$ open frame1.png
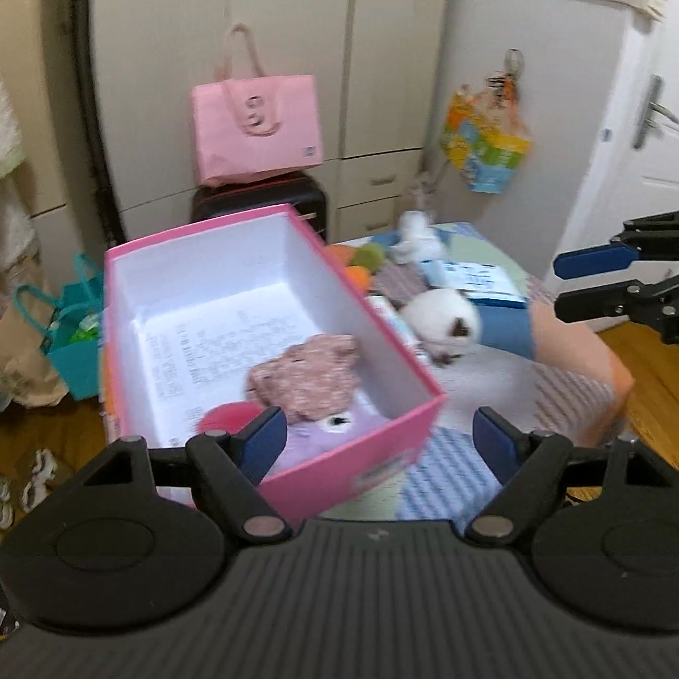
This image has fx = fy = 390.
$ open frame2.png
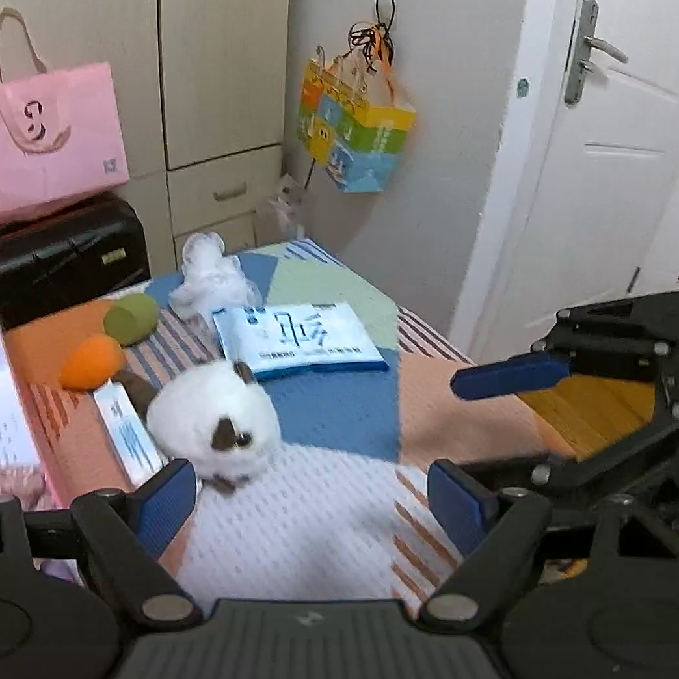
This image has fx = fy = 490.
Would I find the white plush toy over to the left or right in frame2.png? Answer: Left
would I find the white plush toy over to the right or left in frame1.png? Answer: Right
